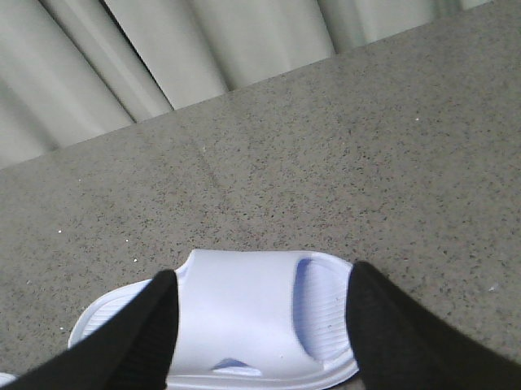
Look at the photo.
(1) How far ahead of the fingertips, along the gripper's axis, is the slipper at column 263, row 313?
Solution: approximately 4.2 in
